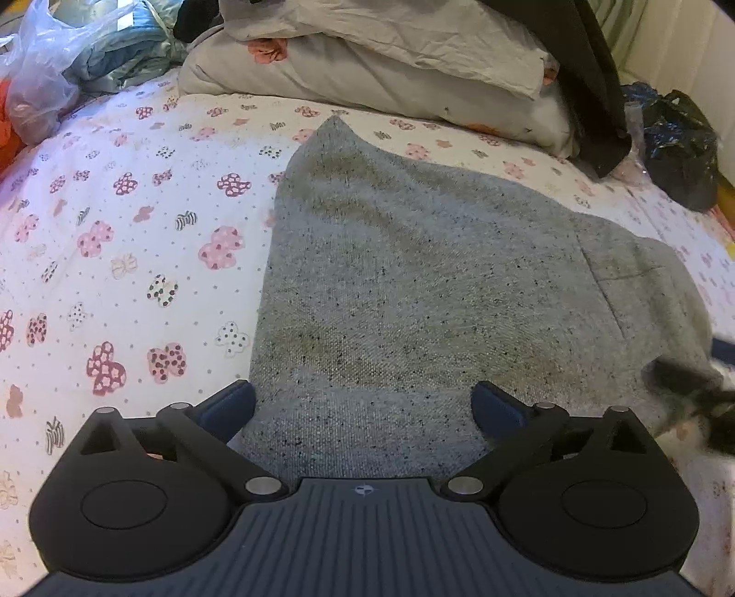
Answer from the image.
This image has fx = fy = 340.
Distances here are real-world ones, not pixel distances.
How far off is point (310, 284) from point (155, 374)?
9.3 cm
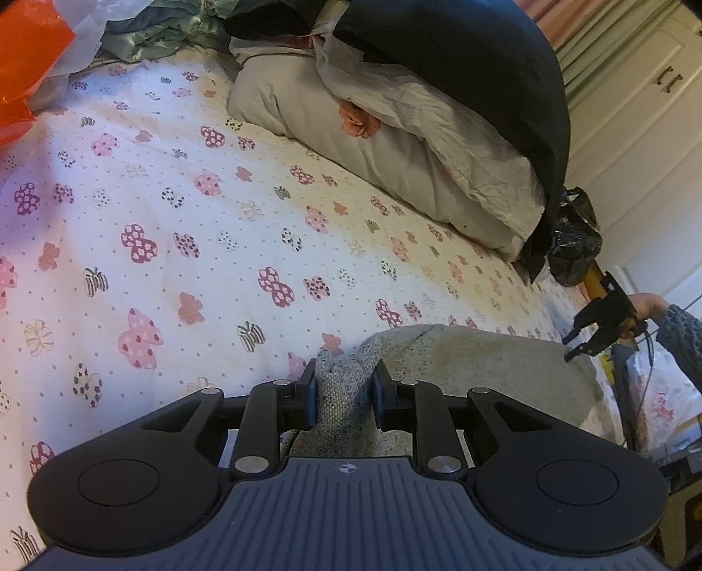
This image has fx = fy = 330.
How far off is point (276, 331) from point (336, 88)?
32.0 cm
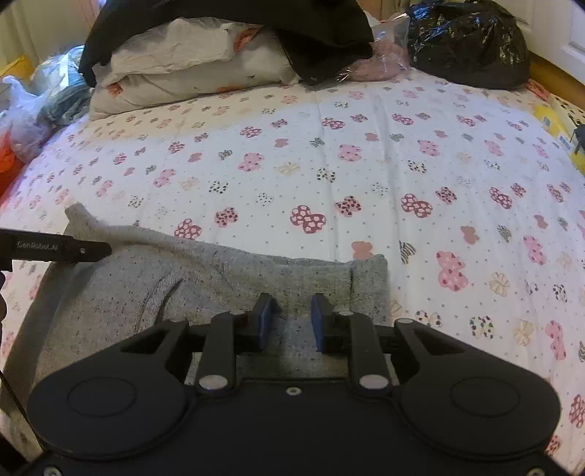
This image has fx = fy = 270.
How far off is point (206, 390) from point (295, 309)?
10.2 cm
